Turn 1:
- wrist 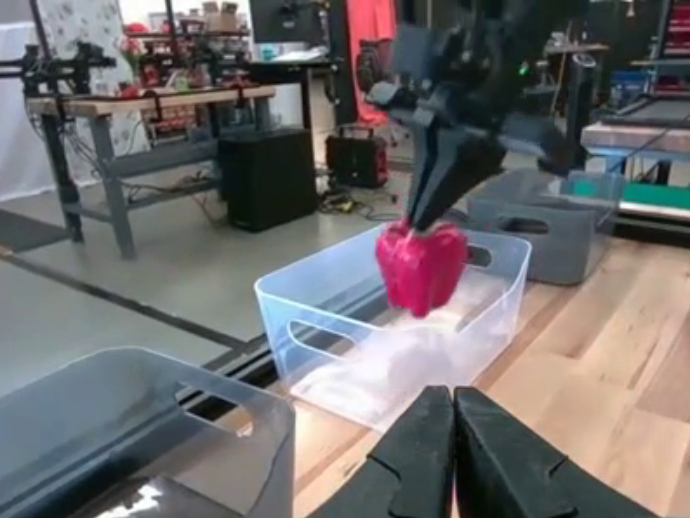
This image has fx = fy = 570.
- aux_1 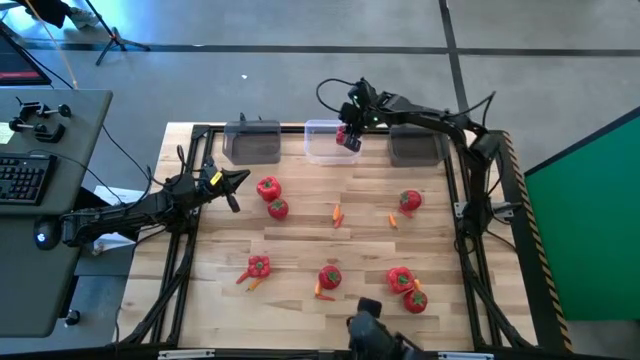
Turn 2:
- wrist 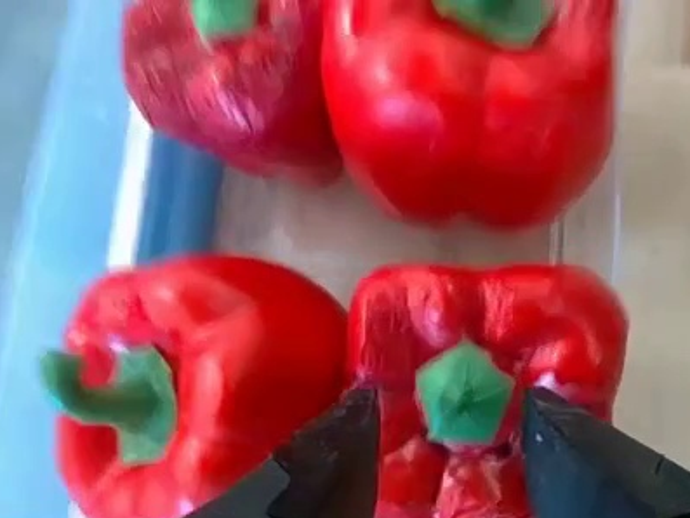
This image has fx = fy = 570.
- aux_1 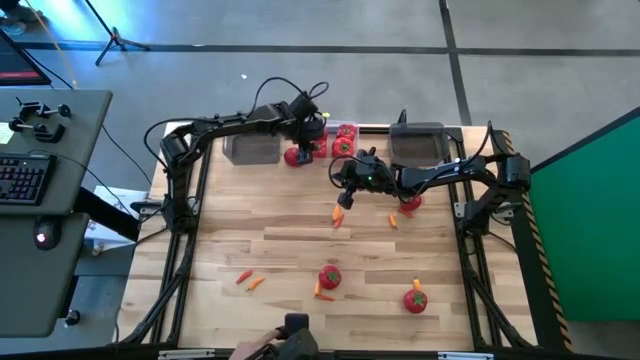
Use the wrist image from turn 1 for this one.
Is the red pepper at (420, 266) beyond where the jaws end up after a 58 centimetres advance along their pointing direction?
No.
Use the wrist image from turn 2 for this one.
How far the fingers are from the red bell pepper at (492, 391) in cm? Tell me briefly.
0.9 centimetres from the fingertips.
